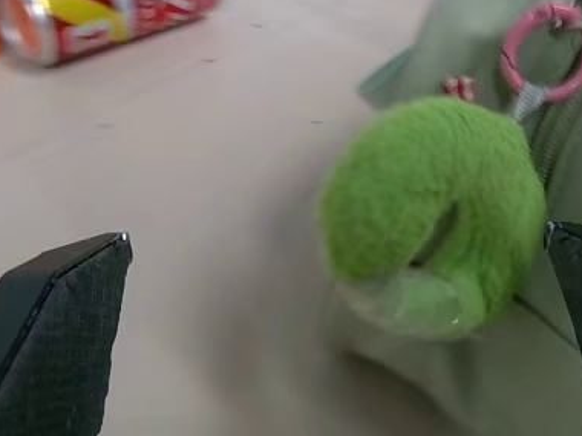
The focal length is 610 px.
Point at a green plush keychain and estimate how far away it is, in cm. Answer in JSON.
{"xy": [434, 199], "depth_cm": 13.1}
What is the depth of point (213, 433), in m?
0.21
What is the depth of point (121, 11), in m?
0.38
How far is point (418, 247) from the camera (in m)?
0.14
